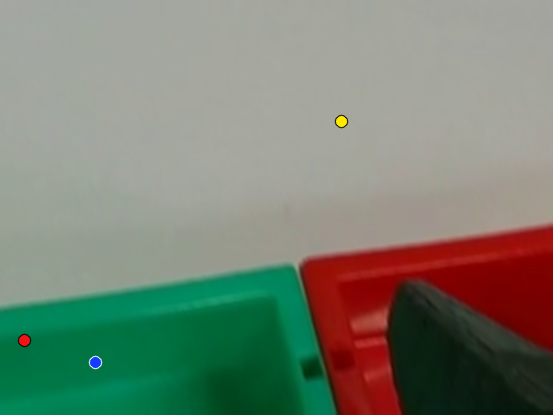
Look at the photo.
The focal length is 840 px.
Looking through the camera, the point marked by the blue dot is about 28.2cm away.
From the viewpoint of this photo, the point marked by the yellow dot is 39.6cm away.
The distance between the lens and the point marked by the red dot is 24.8cm.
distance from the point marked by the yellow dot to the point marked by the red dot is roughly 19.9cm
